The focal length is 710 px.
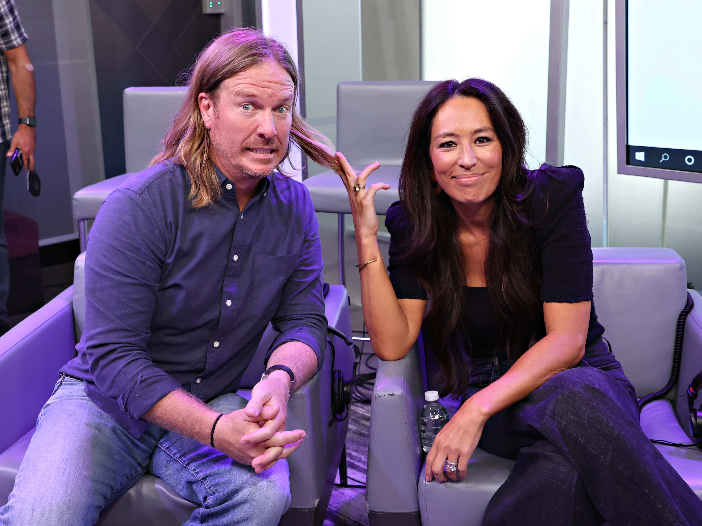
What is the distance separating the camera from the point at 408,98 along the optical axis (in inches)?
127

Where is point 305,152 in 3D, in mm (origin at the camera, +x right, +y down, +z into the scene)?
(-126, -301, 1935)

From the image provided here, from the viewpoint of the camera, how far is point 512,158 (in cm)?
176

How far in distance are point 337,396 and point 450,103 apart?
80 centimetres

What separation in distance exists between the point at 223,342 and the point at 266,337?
300 mm

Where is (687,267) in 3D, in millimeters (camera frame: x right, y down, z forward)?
(1476, 22, 3091)

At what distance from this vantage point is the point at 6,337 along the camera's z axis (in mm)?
1802

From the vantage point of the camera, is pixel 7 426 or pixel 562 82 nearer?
pixel 7 426

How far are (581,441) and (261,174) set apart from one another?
912 mm

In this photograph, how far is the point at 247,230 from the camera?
1708 mm

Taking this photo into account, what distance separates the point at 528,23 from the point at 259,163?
220cm

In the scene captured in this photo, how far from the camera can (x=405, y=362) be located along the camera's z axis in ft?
5.84

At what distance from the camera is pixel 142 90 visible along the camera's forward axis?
11.2 feet

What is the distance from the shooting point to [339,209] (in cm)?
299

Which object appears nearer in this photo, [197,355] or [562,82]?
[197,355]

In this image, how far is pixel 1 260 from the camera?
12.5ft

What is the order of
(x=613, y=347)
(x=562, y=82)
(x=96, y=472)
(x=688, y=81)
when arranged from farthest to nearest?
(x=562, y=82), (x=688, y=81), (x=613, y=347), (x=96, y=472)

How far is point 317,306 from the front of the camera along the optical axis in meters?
1.82

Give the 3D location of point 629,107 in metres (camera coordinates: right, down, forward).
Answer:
(1.04, -0.58, 2.63)

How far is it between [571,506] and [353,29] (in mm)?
3227

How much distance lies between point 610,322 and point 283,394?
39.0 inches

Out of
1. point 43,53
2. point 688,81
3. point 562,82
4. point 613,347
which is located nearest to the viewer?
point 613,347
